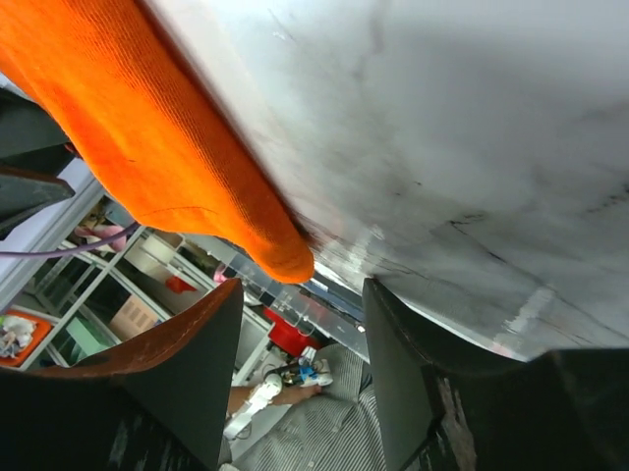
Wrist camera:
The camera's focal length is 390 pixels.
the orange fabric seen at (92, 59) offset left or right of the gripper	left 4 cm
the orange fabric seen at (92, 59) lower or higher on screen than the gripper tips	higher
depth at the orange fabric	8 cm
